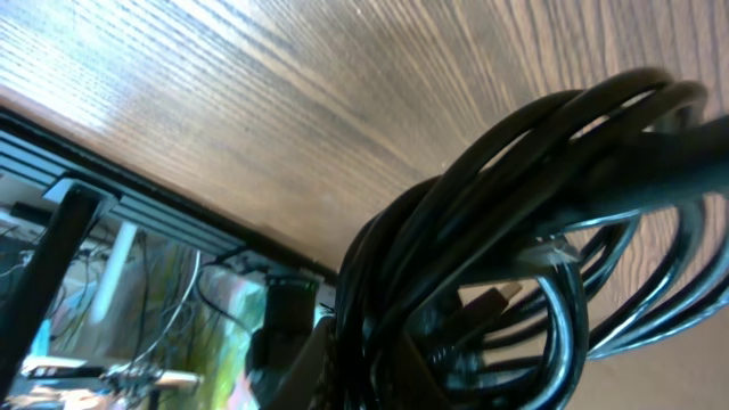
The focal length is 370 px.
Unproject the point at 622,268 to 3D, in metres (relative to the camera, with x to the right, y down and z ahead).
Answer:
(0.364, 0.089, 0.520)

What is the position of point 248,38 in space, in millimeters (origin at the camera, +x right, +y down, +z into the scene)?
(-72, -104, 228)

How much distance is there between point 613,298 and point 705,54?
50.9 centimetres

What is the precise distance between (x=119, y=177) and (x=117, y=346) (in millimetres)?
1182

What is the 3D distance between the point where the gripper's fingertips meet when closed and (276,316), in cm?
35.2

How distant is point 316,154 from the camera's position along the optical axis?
1.042ft

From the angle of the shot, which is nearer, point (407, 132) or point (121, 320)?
point (407, 132)

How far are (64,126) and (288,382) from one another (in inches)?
13.04

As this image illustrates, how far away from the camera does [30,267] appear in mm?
281

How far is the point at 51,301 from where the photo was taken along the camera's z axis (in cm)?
28.5

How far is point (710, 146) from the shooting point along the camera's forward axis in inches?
2.86

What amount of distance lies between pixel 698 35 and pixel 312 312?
0.420 meters

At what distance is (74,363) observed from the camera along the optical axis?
1.155 meters

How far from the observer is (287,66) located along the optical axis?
24.5cm

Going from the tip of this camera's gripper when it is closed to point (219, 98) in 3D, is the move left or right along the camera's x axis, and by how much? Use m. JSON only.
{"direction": "left", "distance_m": 0.105}

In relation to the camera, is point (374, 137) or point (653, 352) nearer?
point (374, 137)

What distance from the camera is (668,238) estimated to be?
0.450 metres

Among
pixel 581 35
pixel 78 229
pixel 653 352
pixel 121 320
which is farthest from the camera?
pixel 121 320

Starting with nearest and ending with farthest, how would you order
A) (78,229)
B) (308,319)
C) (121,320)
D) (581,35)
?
(581,35) → (78,229) → (308,319) → (121,320)

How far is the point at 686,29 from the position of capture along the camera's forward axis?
0.224 metres

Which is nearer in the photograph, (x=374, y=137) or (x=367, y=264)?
(x=367, y=264)

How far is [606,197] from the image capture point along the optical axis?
82 mm

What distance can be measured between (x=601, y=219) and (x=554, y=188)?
1.3 cm

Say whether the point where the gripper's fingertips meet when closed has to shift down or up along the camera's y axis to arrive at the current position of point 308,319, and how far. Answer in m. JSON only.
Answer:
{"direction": "down", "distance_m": 0.100}

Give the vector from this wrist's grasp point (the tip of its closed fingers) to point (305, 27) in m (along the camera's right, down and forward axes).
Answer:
(-0.035, -0.141, 0.127)

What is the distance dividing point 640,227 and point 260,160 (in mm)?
429

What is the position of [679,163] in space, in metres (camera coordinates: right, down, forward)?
(0.065, -0.009, 0.075)
